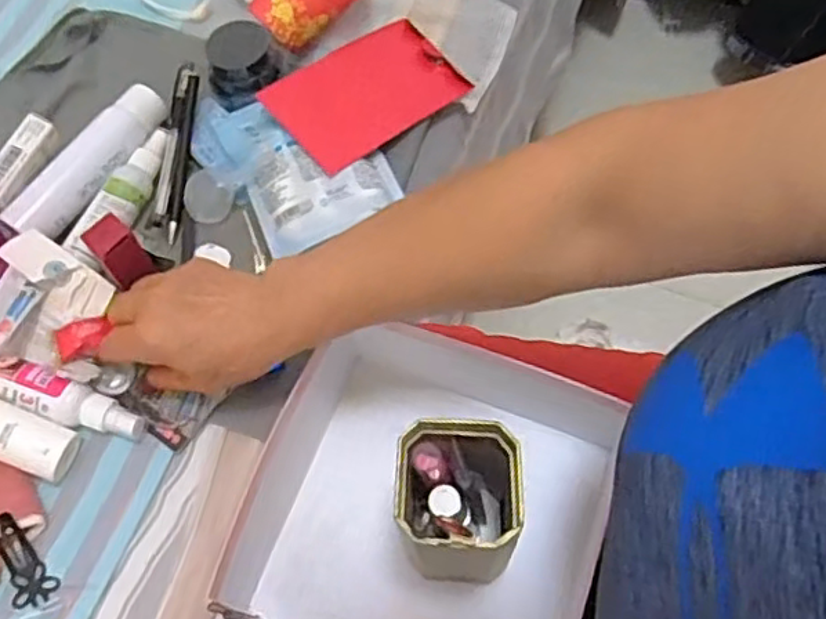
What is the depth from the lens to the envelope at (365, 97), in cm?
59.5
